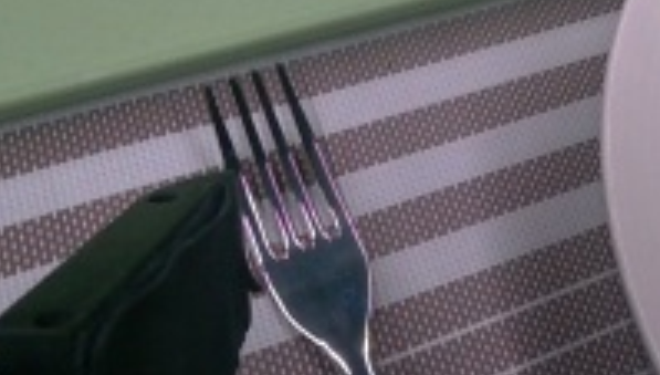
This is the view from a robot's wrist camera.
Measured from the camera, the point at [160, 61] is 6.9 inches away.
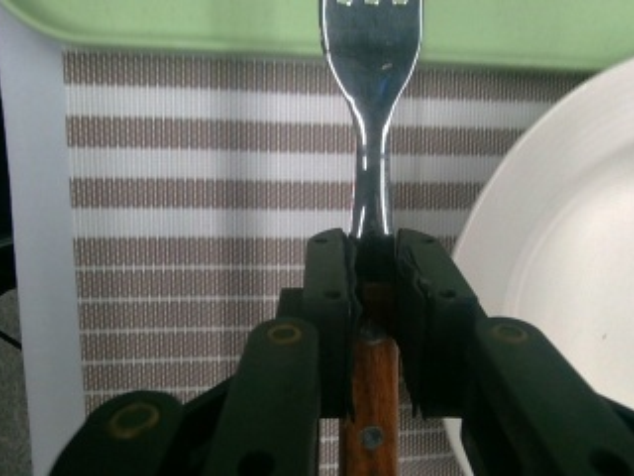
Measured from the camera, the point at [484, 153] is 7.0 inches away.
